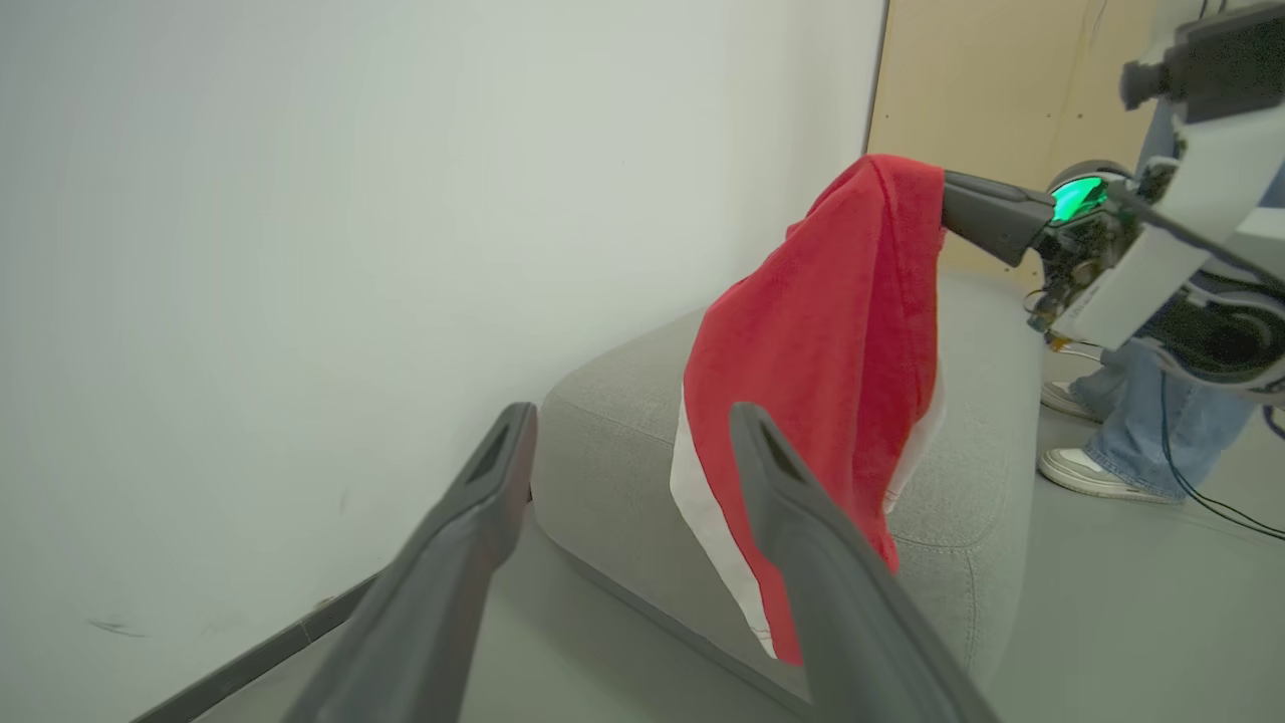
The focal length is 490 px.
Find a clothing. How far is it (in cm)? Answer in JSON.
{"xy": [814, 347], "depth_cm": 26.1}
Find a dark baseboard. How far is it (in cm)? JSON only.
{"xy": [229, 679], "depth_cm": 62.3}
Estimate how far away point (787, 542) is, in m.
0.081
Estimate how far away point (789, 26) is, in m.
1.257
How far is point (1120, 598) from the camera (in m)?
0.744
